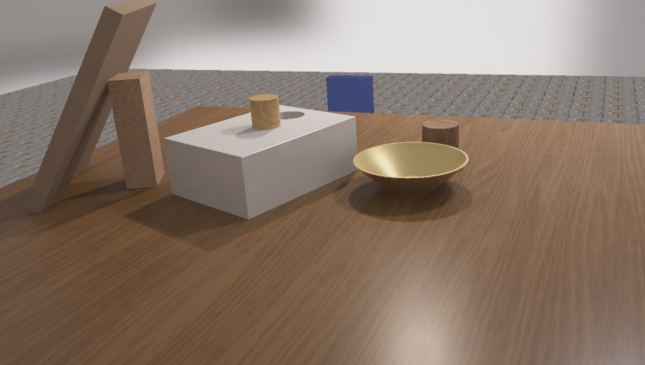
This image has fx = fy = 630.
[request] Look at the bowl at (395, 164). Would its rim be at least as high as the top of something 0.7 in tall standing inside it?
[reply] yes
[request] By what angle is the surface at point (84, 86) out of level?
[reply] 90 deg
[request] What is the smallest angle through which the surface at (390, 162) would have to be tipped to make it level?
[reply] 43 deg
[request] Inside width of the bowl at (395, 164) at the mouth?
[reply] 4.4 in
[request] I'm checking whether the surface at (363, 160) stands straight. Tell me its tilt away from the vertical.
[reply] 45 deg
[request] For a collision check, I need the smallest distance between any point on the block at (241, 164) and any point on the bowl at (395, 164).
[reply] 0.9 in
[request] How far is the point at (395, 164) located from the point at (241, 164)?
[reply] 7.2 in
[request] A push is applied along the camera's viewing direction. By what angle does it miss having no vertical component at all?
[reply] 20 deg
